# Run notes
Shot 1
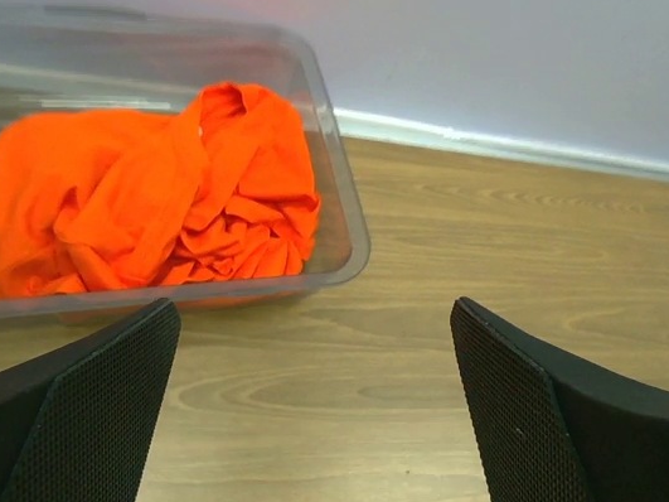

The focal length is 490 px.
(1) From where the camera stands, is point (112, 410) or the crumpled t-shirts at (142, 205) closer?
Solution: point (112, 410)
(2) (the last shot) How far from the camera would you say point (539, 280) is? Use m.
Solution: 0.557 m
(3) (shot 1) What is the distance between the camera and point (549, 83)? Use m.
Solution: 0.600 m
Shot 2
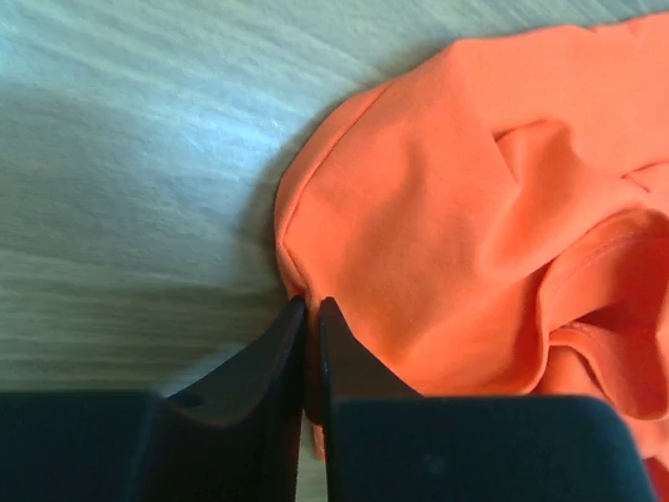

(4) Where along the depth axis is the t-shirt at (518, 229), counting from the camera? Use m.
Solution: 0.173 m
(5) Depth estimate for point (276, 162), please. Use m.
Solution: 0.149 m
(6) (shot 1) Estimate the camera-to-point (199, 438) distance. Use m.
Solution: 0.383 m
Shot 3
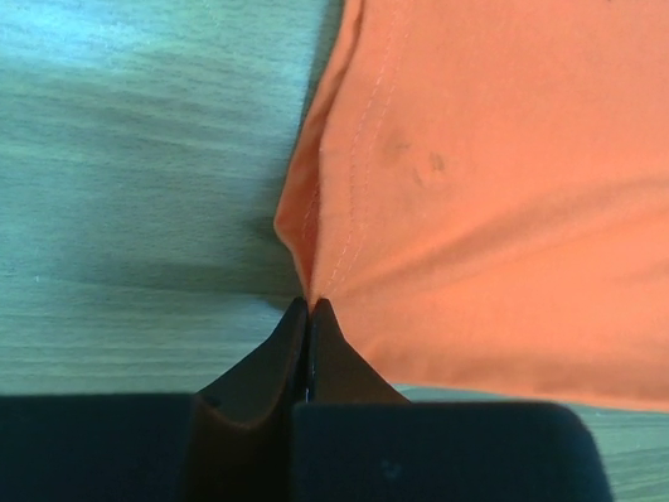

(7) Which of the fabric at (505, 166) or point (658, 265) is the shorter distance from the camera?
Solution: the fabric at (505, 166)
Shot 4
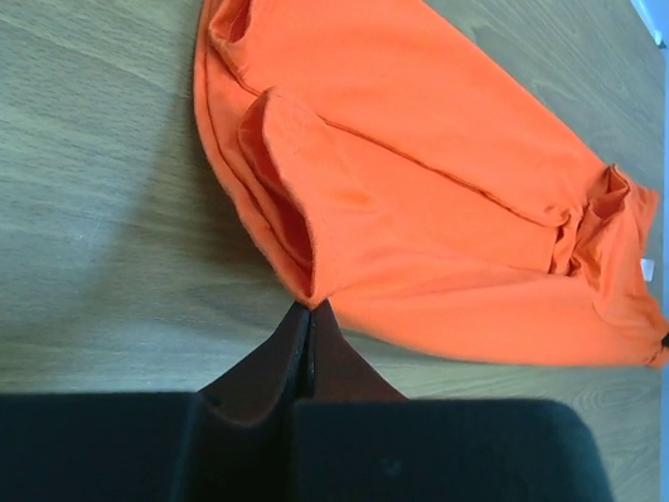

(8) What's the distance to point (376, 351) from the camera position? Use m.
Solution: 0.281 m
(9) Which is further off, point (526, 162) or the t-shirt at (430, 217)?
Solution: point (526, 162)
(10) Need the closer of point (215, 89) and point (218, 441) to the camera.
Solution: point (218, 441)
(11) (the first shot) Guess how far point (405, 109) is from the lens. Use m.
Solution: 0.621 m
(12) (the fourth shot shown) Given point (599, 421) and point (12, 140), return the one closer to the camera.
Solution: point (12, 140)
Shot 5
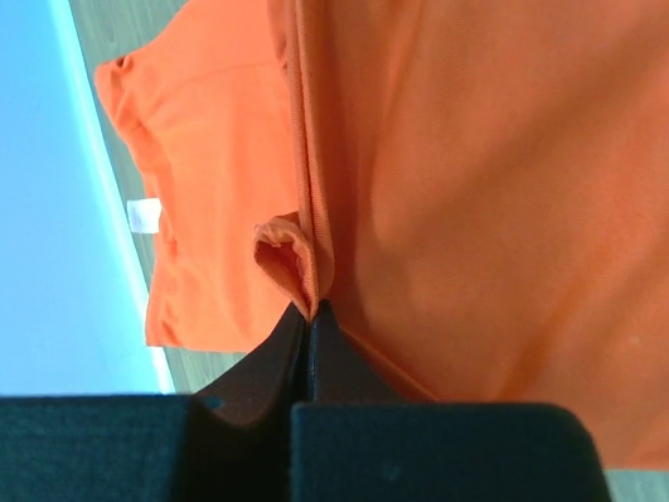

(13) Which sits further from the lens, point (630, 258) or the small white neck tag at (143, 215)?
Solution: the small white neck tag at (143, 215)
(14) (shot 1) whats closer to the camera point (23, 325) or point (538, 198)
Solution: point (23, 325)
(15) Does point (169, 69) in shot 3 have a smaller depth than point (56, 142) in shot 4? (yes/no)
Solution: yes
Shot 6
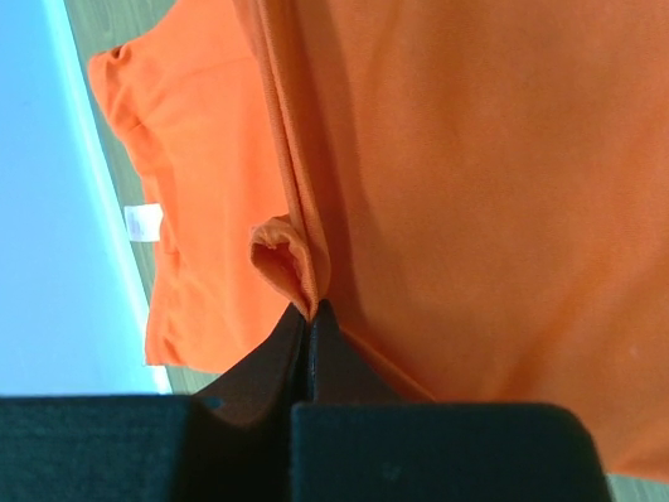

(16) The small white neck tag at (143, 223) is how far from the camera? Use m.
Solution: 0.341 m
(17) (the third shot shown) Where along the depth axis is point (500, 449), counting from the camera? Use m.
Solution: 0.032 m
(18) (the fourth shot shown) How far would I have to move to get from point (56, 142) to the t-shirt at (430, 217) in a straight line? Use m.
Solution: 0.212 m
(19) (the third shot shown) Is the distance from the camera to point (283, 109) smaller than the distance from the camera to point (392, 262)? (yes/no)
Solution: yes
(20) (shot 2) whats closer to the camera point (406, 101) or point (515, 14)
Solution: point (406, 101)
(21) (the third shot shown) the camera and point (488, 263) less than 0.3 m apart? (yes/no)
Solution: yes
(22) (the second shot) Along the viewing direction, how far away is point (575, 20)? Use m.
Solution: 0.221 m
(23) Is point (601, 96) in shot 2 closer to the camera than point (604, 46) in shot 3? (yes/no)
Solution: no
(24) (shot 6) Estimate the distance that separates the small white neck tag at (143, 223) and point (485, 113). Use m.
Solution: 0.265 m
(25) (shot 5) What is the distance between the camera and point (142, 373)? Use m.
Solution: 0.455 m
